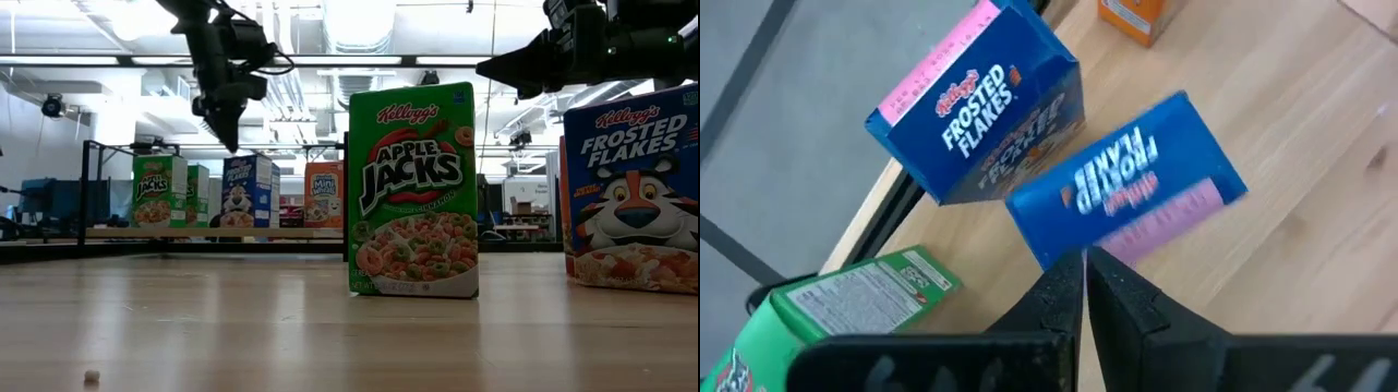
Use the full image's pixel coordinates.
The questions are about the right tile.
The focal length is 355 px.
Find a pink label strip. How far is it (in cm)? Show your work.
Position in the image: (1164, 213)
Edge pixels: (1154, 210), (1170, 239)
Size in pixels = √((1170 − 1154)² + (239 − 210)²) = 33 px
Physical size ≈ 1.0 cm
Distance = focal length × physical size / size in pixels = 355 × 1.0 / 33 = 10.8 cm
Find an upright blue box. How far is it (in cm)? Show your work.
Position in the image: (979, 104)
Edge pixels: (913, 175), (1056, 39)
Size in pixels = √((1056 − 913)² + (175 − 39)²) = 197 px
Physical size ≈ 6.8 cm
Distance = focal length × physical size / size in pixels = 355 × 6.8 / 197 = 12.3 cm
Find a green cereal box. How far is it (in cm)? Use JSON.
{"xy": [843, 300], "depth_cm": 15.3}
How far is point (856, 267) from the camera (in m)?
0.178
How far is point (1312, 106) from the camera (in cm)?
22.3
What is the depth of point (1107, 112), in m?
0.236
